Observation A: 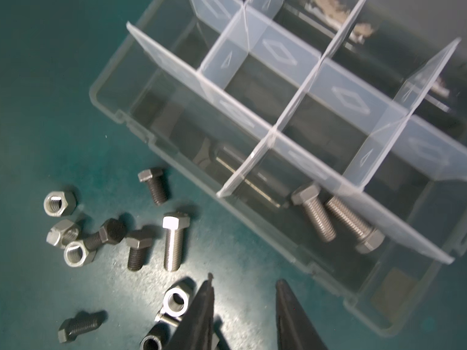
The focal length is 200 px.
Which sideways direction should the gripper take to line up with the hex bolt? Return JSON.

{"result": "left"}

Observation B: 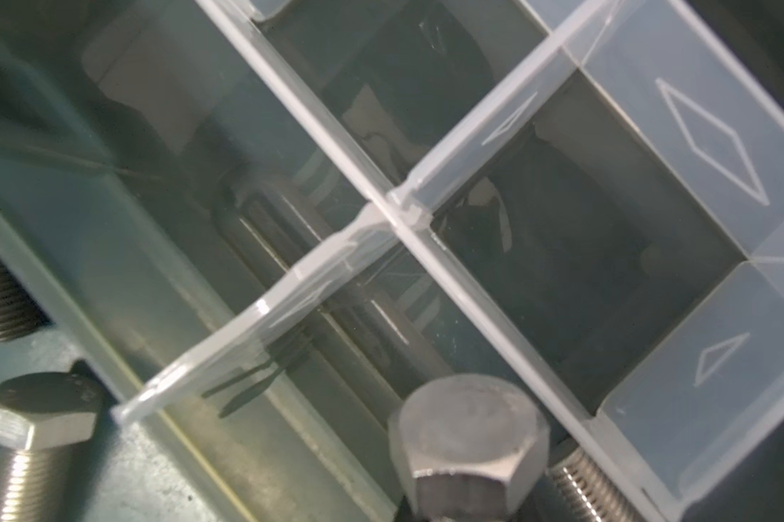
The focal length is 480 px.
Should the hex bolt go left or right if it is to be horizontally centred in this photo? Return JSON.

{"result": "right"}

